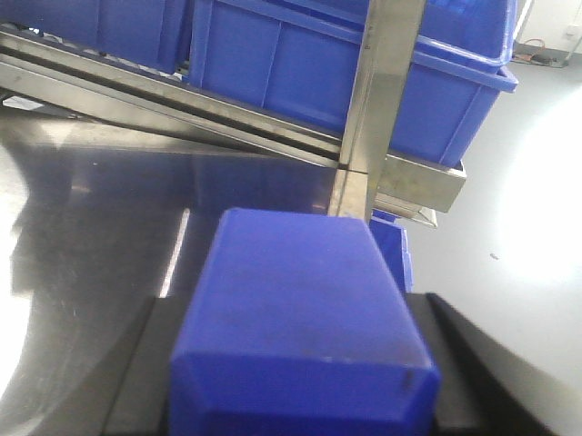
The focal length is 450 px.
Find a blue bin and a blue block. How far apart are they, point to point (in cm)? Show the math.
Blue bin: pixel (146, 32), depth ≈ 72.4 cm
Blue block: pixel (300, 342), depth ≈ 7.2 cm
Gap in the image plane ≈ 37.5 cm
Depth gap = 72.4 - 7.2 = 65.2 cm
Distance = sqrt(gap in the image plane^2 + depth gap^2) = sqrt(37.5^2 + 65.2^2) = 75.2 cm
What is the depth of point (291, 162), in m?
0.655
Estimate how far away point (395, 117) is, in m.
0.595
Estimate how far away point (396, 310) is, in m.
0.081
